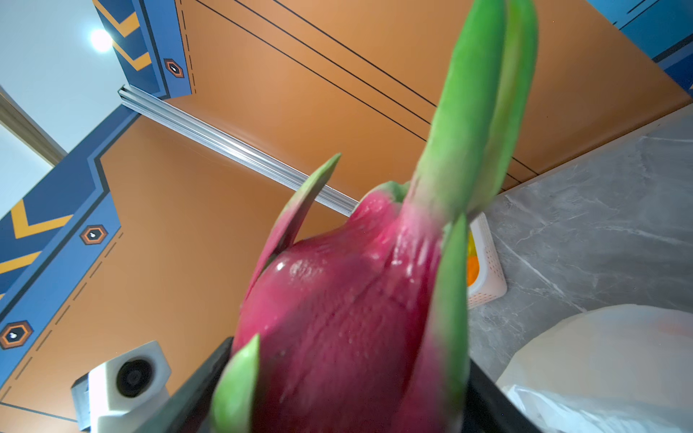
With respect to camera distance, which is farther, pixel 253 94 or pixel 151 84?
pixel 151 84

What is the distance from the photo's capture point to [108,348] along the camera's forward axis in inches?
19.36

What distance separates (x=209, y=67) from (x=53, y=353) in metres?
0.614

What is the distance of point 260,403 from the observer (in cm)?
6.4

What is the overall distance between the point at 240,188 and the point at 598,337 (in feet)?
2.420

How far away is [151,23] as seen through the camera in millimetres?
490

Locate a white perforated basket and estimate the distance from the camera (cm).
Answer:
(487, 270), 39.1 cm

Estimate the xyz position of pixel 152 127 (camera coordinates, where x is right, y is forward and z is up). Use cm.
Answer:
(-51.5, 67.4, 21.4)

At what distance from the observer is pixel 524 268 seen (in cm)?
43.5

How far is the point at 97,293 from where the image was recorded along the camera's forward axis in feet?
1.687

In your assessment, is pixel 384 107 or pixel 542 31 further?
pixel 384 107

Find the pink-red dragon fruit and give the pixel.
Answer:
[356, 318]

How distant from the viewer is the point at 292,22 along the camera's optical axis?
411mm

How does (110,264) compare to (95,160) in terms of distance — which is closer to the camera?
(110,264)

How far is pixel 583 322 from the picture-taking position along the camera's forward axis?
0.873 ft

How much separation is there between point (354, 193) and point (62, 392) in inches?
29.20

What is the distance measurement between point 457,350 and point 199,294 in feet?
2.133

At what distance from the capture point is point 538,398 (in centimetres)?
16.1

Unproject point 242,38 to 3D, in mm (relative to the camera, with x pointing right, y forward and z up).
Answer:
(-182, 461, 304)
